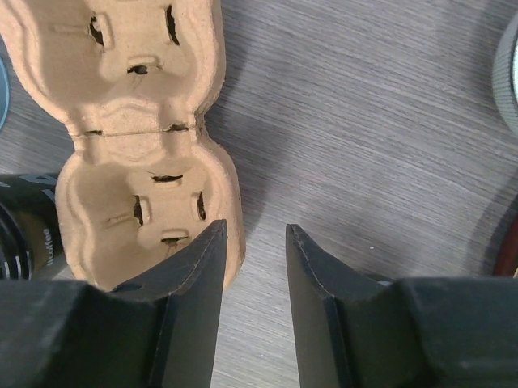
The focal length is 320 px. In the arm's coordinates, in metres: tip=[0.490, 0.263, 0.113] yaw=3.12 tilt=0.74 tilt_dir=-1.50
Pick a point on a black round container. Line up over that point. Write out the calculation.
Black round container: pixel (31, 248)
Going straight down, the gripper lands at: (266, 201)
Error right in the image ≈ -0.116 m
Error up in the image ≈ -0.014 m
Image right, in the arm's axes = (cos(yaw), sin(yaw)) = (cos(3.12), sin(3.12)) = (-1.000, 0.022)
Image up, in the arm's axes = (-sin(yaw), cos(yaw)) = (-0.022, -1.000)
Move = error right * image right + error up * image up = -0.116 * (-1.000, 0.022) + (-0.014) * (-0.022, -1.000) = (0.116, 0.011) m
Target = tip + move = (0.490, 0.263) + (0.116, 0.011) = (0.606, 0.274) m
Distance to move = sqrt(0.116^2 + 0.011^2) = 0.117 m
Lined up before the move (within 0.02 m)? 0.117 >= 0.02, so no
